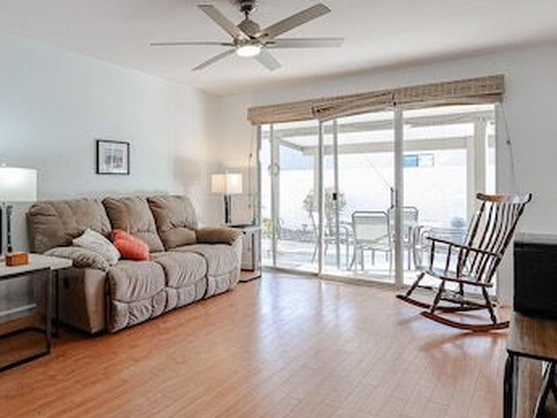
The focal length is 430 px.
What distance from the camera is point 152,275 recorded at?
11.2 feet

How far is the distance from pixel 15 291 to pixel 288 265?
131 inches

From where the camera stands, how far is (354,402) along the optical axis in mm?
2402

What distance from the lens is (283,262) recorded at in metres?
5.80

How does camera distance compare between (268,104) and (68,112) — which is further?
(268,104)

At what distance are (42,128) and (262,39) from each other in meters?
2.21

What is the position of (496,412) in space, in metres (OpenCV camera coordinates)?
(1.06, 1.01, 2.40)

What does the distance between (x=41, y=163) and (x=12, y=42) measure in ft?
3.48

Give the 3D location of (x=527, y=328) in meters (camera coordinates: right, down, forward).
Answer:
(0.87, 0.42, 1.71)

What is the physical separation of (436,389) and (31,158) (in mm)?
3508

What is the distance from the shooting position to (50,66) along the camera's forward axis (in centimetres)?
359

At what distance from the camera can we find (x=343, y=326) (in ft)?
11.8

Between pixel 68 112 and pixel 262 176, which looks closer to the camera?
pixel 68 112

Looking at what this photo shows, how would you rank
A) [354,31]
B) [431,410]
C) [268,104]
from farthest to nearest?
1. [268,104]
2. [354,31]
3. [431,410]

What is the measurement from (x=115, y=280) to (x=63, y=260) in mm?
404

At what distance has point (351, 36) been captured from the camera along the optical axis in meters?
3.67

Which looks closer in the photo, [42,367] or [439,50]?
[42,367]

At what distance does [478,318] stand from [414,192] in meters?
1.45

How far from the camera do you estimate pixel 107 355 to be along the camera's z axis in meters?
2.79

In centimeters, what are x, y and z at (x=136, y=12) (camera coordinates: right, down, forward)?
(-103, -142, 288)

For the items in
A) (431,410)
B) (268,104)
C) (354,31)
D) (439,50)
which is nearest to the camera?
(431,410)

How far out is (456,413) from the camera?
2.36 meters

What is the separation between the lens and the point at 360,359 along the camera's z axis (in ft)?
9.78
